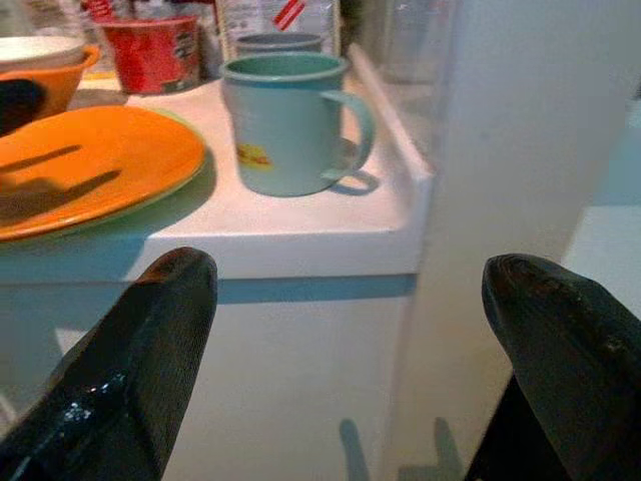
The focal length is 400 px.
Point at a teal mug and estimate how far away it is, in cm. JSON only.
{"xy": [285, 126], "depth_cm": 24.9}
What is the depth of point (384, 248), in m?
0.249
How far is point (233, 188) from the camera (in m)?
0.290
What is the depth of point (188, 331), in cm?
8.0
